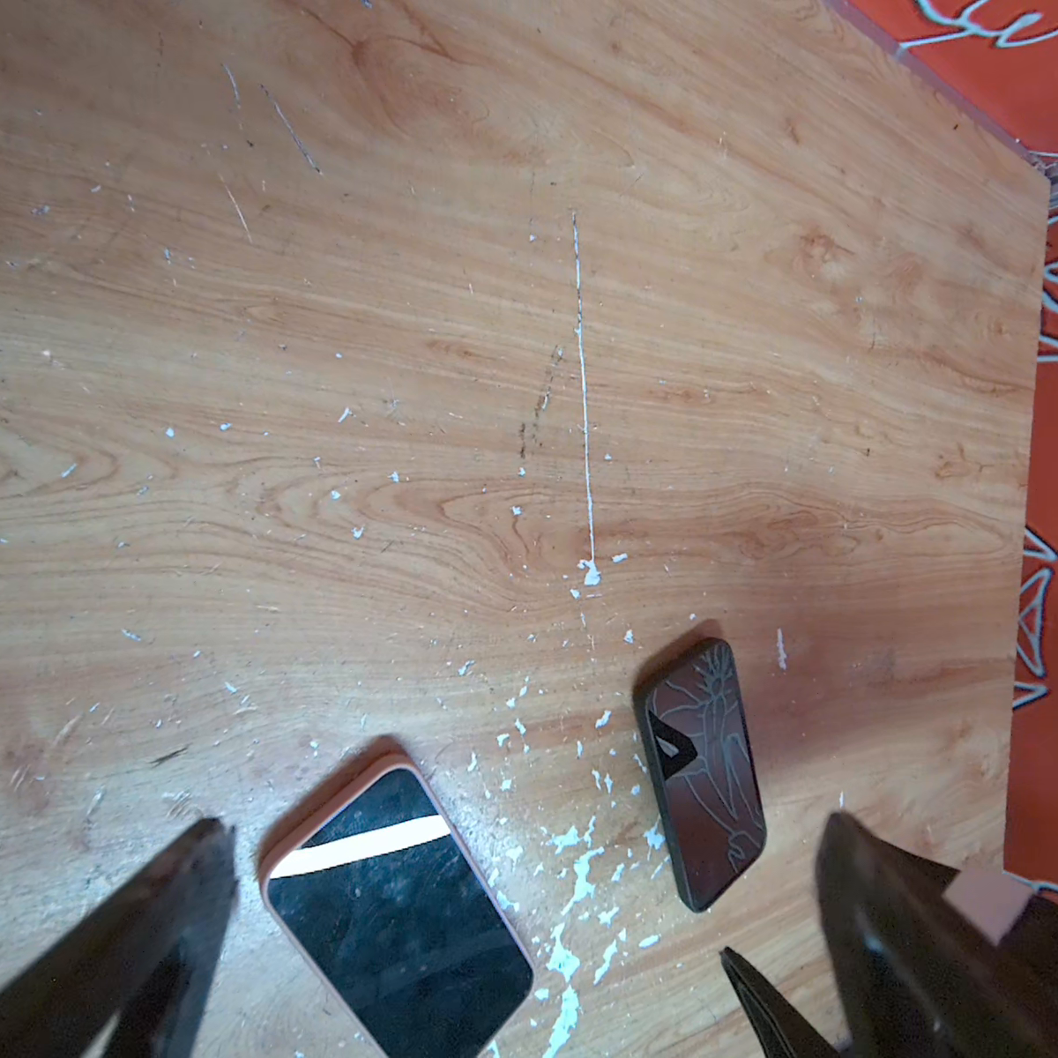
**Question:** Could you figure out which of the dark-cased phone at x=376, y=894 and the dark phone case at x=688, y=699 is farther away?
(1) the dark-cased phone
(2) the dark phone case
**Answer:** (2)

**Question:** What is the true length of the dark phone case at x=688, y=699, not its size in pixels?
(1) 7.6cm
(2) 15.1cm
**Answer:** (2)

